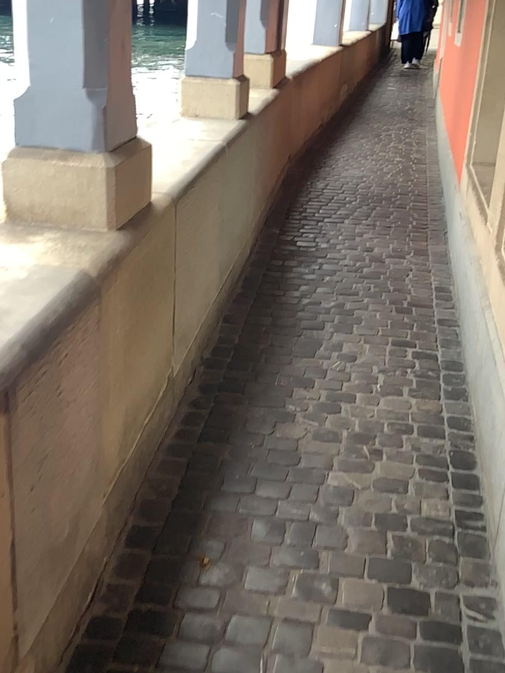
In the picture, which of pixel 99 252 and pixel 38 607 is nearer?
pixel 38 607

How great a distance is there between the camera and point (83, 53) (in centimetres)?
198

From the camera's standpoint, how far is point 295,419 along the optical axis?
9.20 feet

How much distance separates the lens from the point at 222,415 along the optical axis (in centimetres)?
281

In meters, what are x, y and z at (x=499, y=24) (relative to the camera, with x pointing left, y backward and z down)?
(-1.13, -3.89, -1.43)

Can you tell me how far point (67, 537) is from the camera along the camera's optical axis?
72.9 inches

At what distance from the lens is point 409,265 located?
4230mm

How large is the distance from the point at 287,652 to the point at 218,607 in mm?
201

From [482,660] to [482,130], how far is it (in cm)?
277

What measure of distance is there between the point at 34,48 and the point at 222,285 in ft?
6.17

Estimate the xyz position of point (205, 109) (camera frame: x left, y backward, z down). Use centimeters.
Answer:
(21, -380, -100)

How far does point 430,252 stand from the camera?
4.41 meters

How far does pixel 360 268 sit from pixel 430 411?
1420mm

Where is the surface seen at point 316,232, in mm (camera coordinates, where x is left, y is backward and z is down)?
(-348, -4725, -573)

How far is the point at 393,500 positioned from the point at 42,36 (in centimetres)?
149

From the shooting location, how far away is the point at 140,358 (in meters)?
2.42

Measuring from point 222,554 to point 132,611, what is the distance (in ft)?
0.91

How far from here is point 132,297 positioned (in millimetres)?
2262

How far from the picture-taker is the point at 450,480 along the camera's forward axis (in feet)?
8.14
